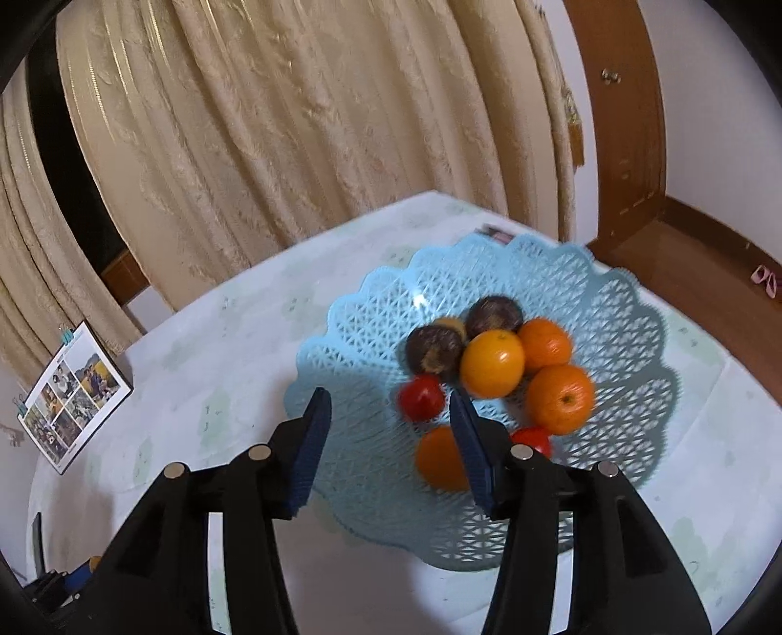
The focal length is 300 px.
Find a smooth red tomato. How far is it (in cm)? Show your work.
Position in the image: (422, 397)
Edge pixels: (398, 407), (441, 390)
Size in pixels = √((441 - 398)² + (407 - 390)²) = 46 px
True size ≈ 2.5 cm
Distance from the camera = focal length · true size / size in pixels = 300 · 2.5 / 46 = 16.3 cm
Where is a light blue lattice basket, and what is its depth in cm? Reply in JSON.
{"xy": [367, 477], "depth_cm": 13.4}
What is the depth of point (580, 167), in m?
0.929
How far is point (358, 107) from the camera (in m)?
0.581
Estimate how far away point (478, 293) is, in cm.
22.9
